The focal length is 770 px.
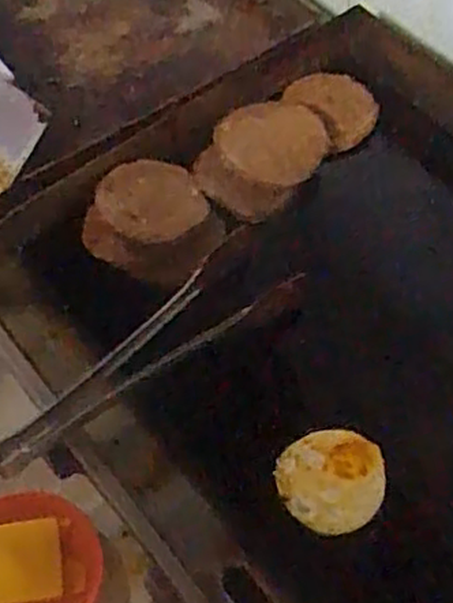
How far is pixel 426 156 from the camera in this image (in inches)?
27.13

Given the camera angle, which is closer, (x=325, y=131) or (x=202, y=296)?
(x=202, y=296)

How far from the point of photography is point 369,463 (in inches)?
22.59

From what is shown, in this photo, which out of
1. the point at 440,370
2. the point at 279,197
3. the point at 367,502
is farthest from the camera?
the point at 279,197

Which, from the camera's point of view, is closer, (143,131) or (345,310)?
(345,310)

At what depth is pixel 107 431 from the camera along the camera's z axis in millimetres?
585

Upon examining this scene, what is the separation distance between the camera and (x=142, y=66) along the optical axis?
84.2 cm

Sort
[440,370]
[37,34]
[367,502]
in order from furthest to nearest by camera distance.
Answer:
[37,34] > [440,370] > [367,502]

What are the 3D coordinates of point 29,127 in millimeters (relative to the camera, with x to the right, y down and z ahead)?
(-180, -158, 714)

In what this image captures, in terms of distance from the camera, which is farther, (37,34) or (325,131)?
(37,34)

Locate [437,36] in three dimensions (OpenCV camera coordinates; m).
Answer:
(0.218, -0.273, 0.828)

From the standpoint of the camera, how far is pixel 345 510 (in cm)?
55.7

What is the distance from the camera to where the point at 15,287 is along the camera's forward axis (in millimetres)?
667

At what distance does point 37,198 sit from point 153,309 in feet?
0.49

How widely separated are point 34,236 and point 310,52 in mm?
337

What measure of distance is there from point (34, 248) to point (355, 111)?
0.33 meters

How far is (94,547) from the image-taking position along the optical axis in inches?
27.26

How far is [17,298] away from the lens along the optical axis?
0.67 m

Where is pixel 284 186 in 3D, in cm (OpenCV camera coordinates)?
(5.2, -10.3, 70.5)

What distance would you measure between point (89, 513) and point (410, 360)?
0.33m

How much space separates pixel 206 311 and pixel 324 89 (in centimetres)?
27.9

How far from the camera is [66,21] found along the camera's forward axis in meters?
0.85

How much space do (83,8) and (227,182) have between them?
0.33 metres
